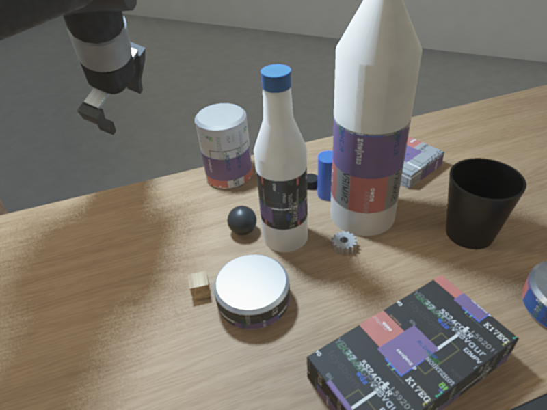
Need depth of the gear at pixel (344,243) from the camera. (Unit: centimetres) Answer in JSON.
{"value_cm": 55.0}
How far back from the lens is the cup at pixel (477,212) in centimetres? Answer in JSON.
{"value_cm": 50.1}
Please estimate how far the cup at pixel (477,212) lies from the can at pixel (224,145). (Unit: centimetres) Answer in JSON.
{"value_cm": 33.7}
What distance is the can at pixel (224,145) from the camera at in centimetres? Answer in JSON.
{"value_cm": 61.6}
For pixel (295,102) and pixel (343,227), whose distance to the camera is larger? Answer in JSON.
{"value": "pixel (295,102)"}
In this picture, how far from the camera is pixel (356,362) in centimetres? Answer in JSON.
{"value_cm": 40.0}
